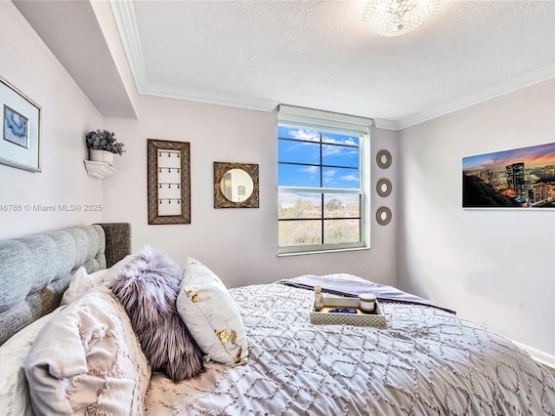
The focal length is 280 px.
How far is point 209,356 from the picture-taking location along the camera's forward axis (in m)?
1.15

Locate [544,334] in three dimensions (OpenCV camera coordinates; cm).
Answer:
(225, 106, 224)

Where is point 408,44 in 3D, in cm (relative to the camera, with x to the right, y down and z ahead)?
(91, -113, 189)

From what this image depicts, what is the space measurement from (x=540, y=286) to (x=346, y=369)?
90.4 inches

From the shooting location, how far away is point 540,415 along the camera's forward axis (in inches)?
42.5

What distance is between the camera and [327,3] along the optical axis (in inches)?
59.9

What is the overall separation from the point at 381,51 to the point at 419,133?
1.72m

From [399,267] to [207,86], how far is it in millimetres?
3158

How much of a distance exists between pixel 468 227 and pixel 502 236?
0.32 metres

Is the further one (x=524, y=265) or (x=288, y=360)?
(x=524, y=265)

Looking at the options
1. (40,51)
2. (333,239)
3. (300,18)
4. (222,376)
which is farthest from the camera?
(333,239)

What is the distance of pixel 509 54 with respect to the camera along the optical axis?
198cm

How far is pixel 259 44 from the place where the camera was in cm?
193

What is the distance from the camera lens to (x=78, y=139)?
1.91 meters

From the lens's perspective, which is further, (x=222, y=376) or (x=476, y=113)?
(x=476, y=113)

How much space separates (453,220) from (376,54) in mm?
1980

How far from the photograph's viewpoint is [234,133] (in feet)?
9.49

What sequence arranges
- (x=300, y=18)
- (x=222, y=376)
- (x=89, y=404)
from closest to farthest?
1. (x=89, y=404)
2. (x=222, y=376)
3. (x=300, y=18)

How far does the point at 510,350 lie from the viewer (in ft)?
4.04

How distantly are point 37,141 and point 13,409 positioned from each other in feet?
3.74

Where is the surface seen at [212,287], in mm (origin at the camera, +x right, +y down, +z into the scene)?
(-284, 352, 1243)

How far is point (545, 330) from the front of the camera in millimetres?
2235
